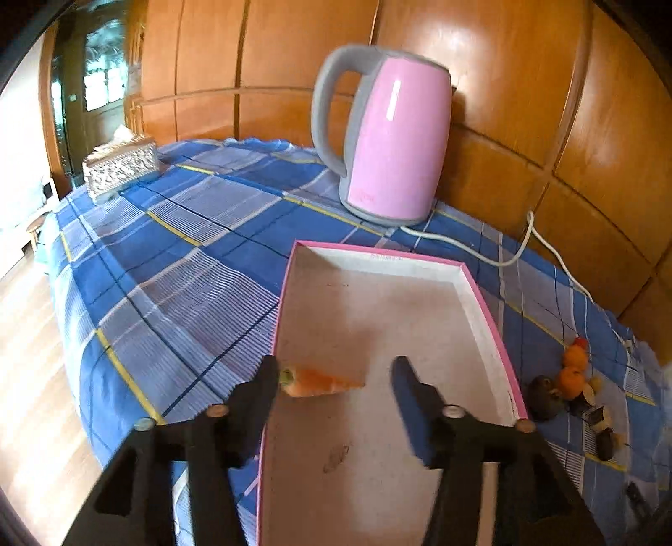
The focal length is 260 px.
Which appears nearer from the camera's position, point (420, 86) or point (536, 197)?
point (420, 86)

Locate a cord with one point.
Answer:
(500, 264)

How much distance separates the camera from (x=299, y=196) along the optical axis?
1.214ft

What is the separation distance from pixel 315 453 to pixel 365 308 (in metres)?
0.133

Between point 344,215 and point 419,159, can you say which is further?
point 344,215

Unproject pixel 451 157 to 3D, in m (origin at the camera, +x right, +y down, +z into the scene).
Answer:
(0.218, -0.251, 0.396)

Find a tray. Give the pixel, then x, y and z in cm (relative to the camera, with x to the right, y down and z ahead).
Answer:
(482, 302), at (14.4, 0.9, 22.1)

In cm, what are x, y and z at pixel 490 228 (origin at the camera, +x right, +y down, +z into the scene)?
(28.5, -11.8, 39.8)

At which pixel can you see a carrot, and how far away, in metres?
(319, 382), 0.158 metres

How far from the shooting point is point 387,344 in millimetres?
207

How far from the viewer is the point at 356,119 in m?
0.266

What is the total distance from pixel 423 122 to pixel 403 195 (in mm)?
102

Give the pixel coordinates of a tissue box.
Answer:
(119,165)

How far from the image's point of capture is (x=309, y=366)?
18.4cm

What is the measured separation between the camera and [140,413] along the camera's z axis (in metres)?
0.134

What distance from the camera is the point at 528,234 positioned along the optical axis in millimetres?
286

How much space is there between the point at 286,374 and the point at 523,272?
15.21 inches

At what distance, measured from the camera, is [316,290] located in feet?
0.778

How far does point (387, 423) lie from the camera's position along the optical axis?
0.160m

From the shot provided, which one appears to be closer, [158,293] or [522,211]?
[158,293]

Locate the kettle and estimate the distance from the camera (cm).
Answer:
(389, 139), 26.3 cm

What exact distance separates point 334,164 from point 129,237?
0.983ft
